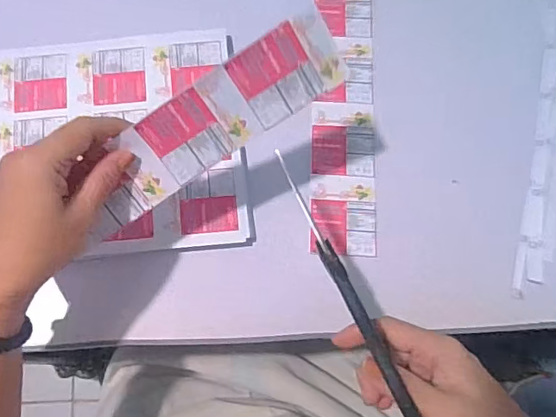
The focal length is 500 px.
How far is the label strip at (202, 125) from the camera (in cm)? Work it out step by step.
Opposite edges: (93, 236), (341, 68)
Physical span ≈ 20.7 cm
Span in pixels = sqrt((341 - 93)^2 + (236 - 68)^2) = 300 px
Depth = focal length * physical span / span in pixels = 500 * 20.7 / 300 = 34.5 cm
